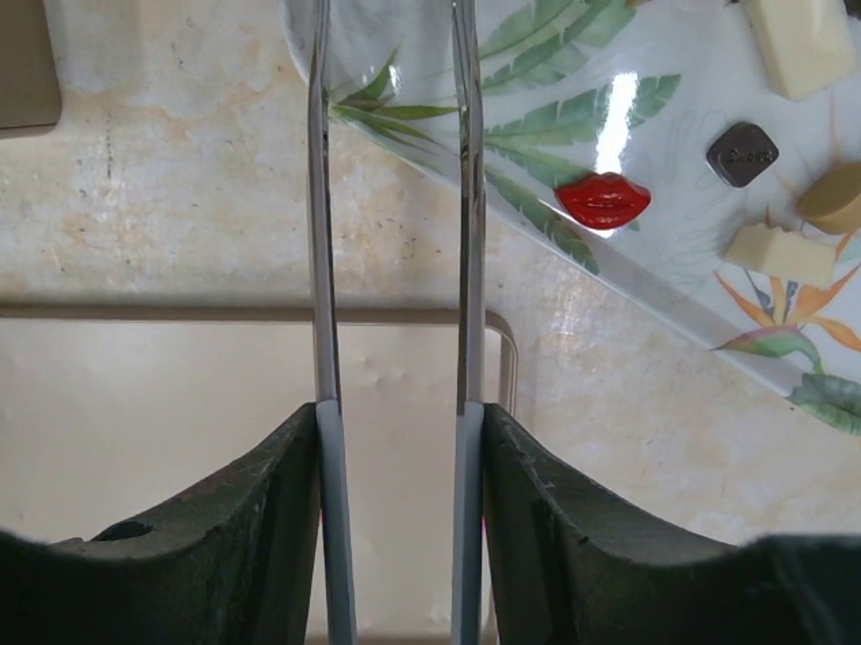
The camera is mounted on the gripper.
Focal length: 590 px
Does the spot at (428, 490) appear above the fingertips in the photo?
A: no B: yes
A
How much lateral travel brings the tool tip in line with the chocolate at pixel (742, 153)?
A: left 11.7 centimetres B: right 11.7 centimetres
B
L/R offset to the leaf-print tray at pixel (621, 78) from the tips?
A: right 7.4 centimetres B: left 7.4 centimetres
A
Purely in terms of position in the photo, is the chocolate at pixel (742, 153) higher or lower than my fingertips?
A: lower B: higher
B
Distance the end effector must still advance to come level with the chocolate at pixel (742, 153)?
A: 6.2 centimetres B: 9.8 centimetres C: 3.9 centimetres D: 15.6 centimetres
B
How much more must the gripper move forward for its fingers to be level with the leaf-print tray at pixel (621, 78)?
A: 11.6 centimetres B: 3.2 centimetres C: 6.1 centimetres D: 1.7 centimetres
A
